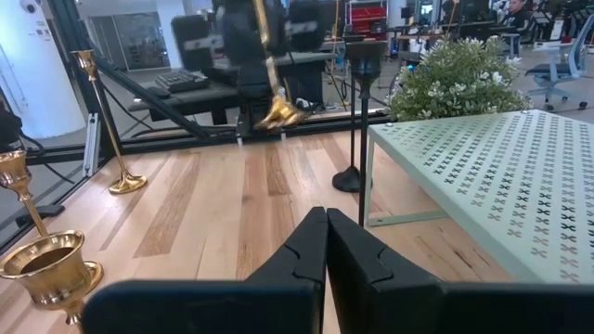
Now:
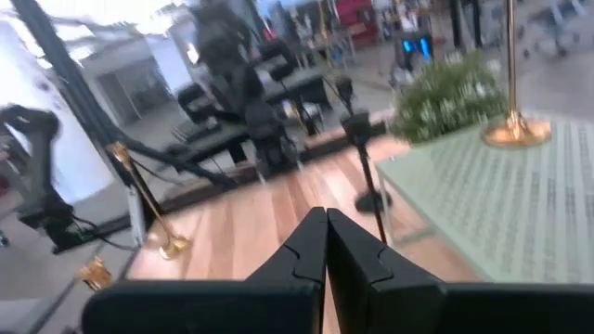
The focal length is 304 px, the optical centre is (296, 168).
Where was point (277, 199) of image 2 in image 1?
[250, 163]
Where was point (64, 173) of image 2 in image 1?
[30, 105]
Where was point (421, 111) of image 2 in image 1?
[428, 90]
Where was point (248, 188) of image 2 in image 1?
[222, 148]
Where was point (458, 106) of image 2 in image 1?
[469, 89]
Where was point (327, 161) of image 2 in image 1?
[312, 139]
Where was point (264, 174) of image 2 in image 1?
[243, 138]
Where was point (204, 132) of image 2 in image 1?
[190, 84]
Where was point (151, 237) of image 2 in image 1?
[103, 171]
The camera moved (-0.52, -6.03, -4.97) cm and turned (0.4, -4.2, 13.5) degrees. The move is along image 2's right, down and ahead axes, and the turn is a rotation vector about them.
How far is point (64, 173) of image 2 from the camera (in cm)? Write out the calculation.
Match in image 1: (30, 105)
Lens distortion: small
With the camera's turn undone = (30, 105) rotated by (-0.4, 4.2, -13.5) degrees = (61, 168)
Disparity in y = 168 - 173 = -5 px, too small to triangulate
Estimated depth: about 372.6 cm
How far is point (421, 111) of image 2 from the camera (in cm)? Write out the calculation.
Match in image 1: (428, 90)
Lens distortion: small
With the camera's turn undone = (428, 90) rotated by (-0.4, 4.2, -13.5) degrees = (432, 58)
Disparity in y = 58 - 111 = -53 px
Pixels from centre = 58 - 168 = -110 px
Depth = (focal length * move down - pixels from centre * move ahead) / disparity = (304 * (-6.03) - (-110) * (-4.97)) / (-53) = (-1833.12 - 546.7) / (-53) = -2379.82 / (-53) = 44.9 cm
